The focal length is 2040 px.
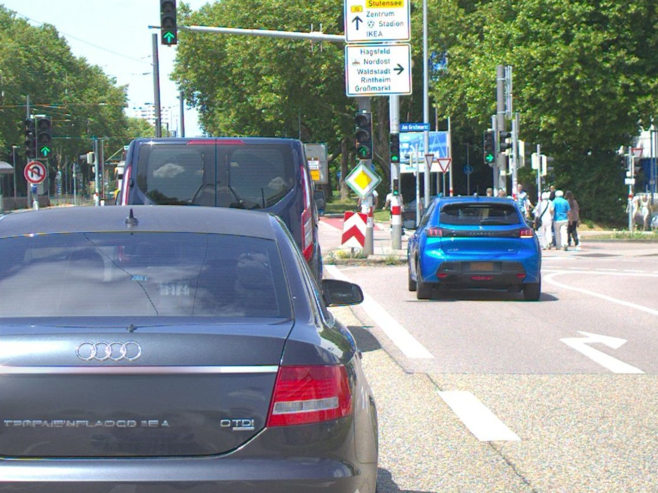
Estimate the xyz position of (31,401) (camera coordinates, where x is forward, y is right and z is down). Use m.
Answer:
(6.31, -0.92, 0.48)

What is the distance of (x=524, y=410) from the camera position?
14007 mm

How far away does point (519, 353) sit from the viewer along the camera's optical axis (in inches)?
748

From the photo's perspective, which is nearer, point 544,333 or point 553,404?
point 553,404

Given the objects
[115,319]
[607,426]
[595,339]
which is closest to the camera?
[115,319]

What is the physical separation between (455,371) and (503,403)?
2.57 meters

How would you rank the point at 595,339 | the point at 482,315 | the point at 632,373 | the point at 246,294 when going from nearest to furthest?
1. the point at 246,294
2. the point at 632,373
3. the point at 595,339
4. the point at 482,315

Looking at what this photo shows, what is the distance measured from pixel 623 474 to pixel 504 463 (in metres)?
0.68

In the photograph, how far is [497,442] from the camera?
12.2 m

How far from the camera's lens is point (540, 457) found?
454 inches

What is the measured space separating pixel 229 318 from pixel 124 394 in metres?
1.74

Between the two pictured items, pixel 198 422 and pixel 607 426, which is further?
pixel 607 426

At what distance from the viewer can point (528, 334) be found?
70.1 ft

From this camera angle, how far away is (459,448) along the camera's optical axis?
11.9m

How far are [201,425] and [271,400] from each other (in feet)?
0.92

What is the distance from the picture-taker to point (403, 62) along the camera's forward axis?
159 feet

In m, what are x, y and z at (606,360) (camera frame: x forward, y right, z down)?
(18.34, 2.48, 1.02)

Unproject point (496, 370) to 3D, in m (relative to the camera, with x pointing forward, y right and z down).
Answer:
(17.15, 1.40, 1.04)

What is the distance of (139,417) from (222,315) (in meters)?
0.68

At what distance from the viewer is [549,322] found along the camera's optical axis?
2364 centimetres

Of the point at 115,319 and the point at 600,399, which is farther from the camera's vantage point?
the point at 600,399

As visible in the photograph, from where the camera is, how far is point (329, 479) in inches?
259

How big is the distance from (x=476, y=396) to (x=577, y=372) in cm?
222
